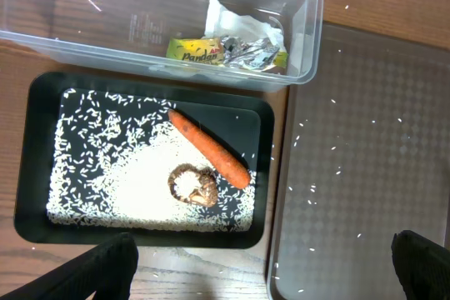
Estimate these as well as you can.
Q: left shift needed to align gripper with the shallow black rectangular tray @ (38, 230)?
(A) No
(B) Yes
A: (B) Yes
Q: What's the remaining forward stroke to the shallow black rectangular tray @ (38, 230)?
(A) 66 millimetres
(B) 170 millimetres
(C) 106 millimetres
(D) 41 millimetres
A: (B) 170 millimetres
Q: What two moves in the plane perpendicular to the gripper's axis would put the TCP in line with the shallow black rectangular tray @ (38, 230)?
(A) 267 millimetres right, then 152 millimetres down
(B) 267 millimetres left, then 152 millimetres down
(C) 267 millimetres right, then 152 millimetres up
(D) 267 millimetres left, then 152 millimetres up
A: (B) 267 millimetres left, then 152 millimetres down
